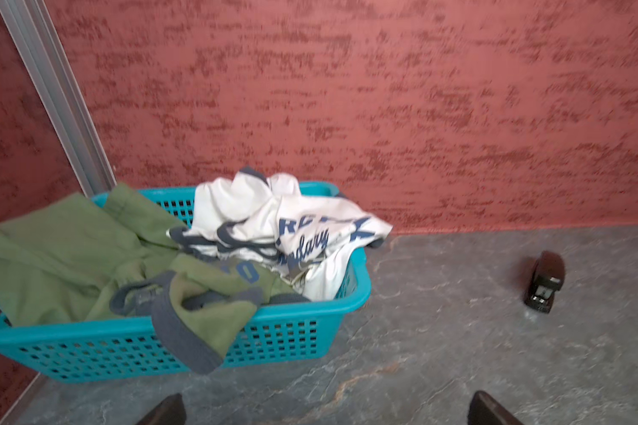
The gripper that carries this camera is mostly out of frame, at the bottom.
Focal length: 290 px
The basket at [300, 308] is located 138 millimeters from the end effector's fingertips.
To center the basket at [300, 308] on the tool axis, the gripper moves 18 millimeters to the left and 58 millimeters down.
